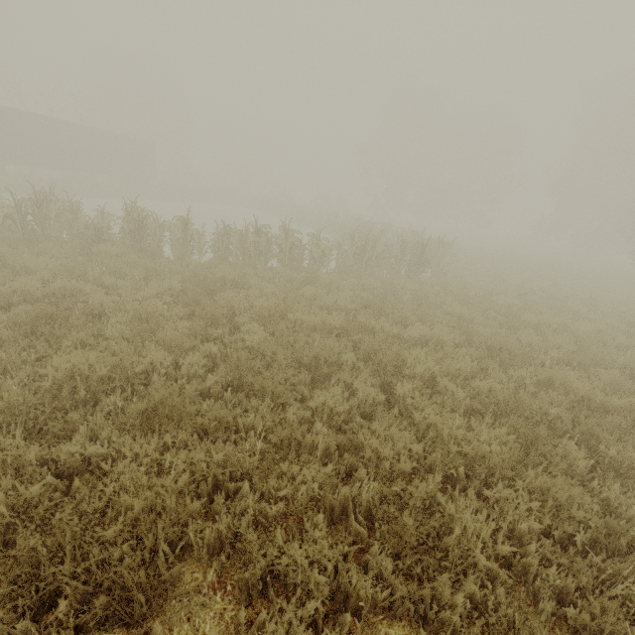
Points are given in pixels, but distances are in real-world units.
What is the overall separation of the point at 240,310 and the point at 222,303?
0.73 m

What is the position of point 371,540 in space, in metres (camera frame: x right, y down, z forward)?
(0.50, 2.08, 2.96)

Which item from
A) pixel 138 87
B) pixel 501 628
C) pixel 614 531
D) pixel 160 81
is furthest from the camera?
pixel 160 81

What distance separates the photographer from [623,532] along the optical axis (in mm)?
2893

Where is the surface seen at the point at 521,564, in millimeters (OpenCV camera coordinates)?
(1853, 2240, 2885)

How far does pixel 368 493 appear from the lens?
3146mm

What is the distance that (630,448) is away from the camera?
12.6ft

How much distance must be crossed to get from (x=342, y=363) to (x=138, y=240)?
827cm

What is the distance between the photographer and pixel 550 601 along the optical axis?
8.48 ft

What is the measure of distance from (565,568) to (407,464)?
156 cm

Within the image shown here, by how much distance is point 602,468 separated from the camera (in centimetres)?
407

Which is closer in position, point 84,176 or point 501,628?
point 501,628

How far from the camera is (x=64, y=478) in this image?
310 cm

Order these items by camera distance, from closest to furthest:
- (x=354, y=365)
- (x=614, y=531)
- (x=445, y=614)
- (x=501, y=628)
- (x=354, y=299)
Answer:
(x=501, y=628), (x=445, y=614), (x=614, y=531), (x=354, y=365), (x=354, y=299)

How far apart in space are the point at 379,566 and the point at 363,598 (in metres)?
0.27

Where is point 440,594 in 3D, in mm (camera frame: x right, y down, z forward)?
(980, 2218, 2539)

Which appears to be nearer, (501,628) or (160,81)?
(501,628)

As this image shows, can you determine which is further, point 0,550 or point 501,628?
point 0,550
